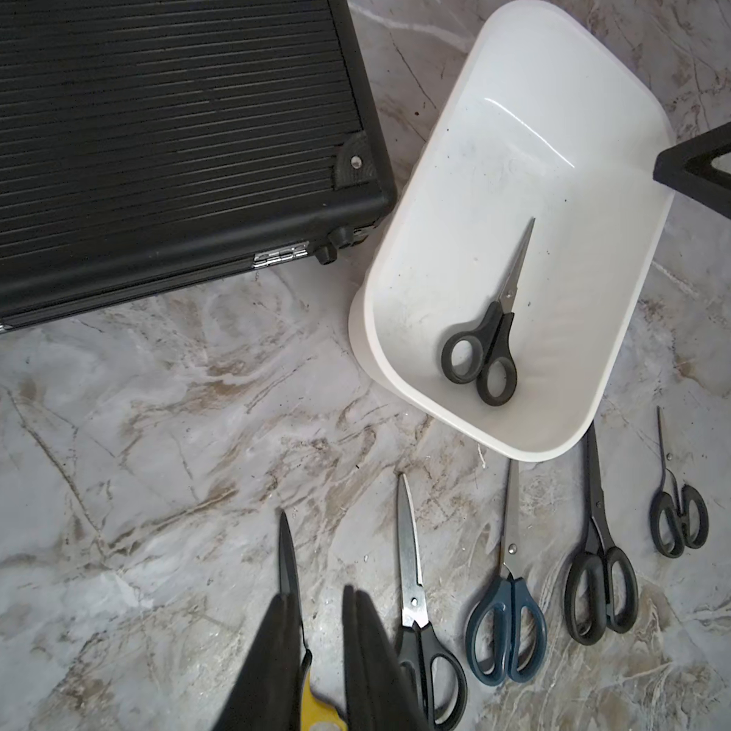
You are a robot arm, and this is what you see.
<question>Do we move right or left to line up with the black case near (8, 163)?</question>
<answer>Left for the black case near (8, 163).</answer>
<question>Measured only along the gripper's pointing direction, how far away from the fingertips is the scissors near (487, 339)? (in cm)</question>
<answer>20.9 cm or so.</answer>
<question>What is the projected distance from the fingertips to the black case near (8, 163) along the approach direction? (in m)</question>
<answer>Approximately 0.132 m.</answer>
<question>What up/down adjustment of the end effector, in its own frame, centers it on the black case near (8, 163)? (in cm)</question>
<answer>Shift 8.5 cm up.</answer>
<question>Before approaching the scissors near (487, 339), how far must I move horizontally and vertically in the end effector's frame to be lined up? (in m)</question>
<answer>It's 0.116 m right and 0.022 m down in the gripper's frame.</answer>
